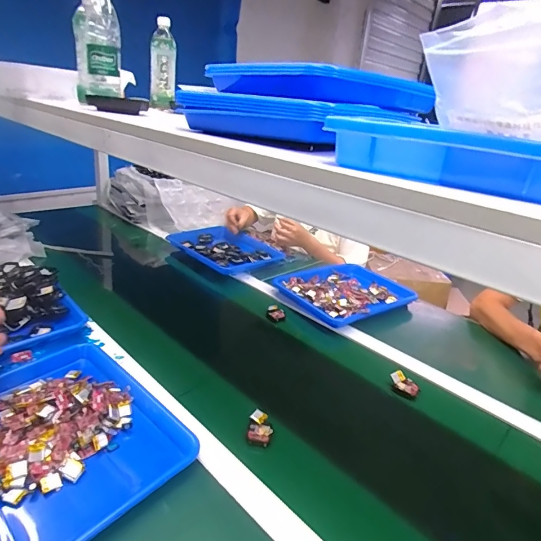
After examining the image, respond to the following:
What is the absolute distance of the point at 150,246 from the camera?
1390 mm

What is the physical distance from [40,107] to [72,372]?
1.724 ft

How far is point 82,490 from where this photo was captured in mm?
480

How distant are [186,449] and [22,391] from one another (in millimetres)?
290

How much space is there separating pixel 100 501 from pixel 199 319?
1.264 m

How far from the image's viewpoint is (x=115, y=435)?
0.552 metres

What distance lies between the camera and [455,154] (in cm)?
31.0

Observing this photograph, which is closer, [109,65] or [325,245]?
[109,65]

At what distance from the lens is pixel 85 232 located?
1468 mm

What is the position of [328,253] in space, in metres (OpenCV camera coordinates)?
(0.189, -0.056, 1.280)

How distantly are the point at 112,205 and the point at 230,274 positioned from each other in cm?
71.3

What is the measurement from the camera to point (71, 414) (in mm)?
538

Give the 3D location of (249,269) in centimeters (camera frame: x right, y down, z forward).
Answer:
(-5.7, -0.3, 107.6)

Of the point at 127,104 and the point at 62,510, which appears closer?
the point at 62,510

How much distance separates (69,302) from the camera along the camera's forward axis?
2.699ft

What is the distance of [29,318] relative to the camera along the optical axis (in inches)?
29.72

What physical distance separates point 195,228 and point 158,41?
55.5 cm

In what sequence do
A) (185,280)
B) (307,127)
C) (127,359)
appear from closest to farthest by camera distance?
(307,127) → (127,359) → (185,280)

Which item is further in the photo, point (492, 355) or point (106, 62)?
point (492, 355)

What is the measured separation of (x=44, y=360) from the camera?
65.4cm

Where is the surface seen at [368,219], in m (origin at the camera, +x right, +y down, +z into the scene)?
(0.083, -0.044, 0.331)

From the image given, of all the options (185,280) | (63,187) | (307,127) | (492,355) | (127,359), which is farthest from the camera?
(63,187)

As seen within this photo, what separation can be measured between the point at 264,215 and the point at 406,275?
1300mm
